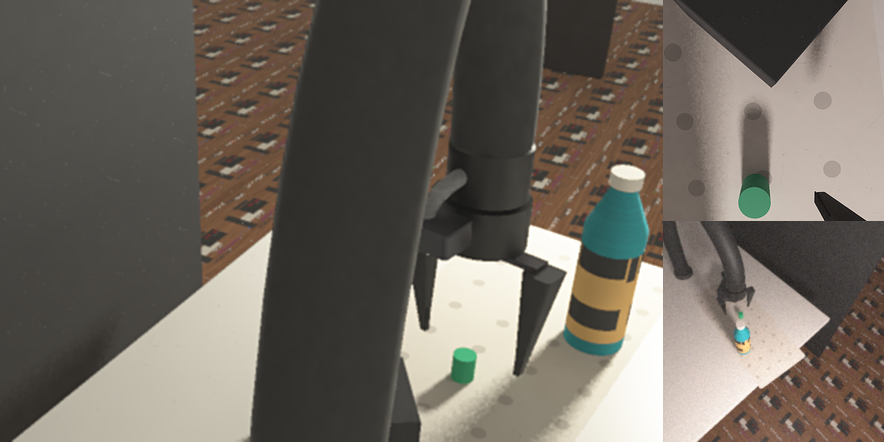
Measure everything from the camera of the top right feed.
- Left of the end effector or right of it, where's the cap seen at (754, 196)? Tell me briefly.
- Right, that's it.
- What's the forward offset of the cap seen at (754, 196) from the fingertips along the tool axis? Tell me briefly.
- Roughly 1.5 centimetres ahead of the tips.
